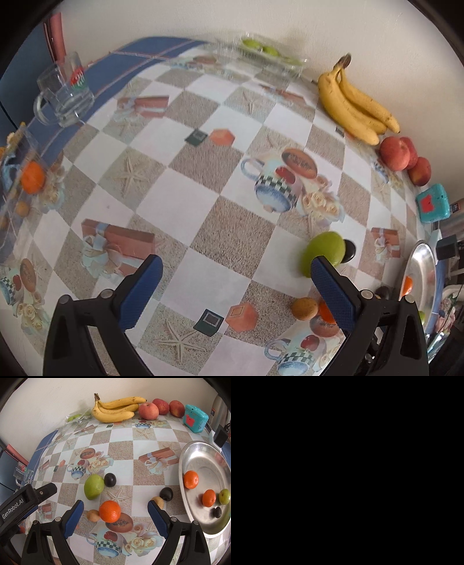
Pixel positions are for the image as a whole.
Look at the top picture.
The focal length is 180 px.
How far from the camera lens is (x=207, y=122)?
21.1 cm

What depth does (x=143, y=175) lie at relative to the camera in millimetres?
174

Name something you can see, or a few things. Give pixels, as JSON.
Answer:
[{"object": "glass mug", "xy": [65, 95]}, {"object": "green fruit", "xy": [322, 256]}]

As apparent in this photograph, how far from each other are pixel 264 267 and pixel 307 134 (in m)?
0.20

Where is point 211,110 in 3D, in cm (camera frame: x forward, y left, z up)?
(21.9, 3.2, 12.8)

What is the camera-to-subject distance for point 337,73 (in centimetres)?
23.4

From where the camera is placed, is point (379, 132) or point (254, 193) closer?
point (254, 193)

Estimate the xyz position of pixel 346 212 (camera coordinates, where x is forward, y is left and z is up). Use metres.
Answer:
(0.203, -0.148, -0.011)

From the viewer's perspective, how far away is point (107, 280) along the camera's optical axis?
0.13 metres

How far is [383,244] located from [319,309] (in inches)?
6.02

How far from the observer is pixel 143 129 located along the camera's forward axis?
0.635 ft

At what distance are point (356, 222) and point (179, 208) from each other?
22.3 centimetres

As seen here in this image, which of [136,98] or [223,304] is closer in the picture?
[223,304]

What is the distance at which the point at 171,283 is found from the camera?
143 mm

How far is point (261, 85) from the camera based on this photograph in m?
0.26

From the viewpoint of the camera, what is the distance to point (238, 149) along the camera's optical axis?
205mm

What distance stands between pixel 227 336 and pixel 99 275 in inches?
5.44

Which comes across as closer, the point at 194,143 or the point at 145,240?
the point at 145,240
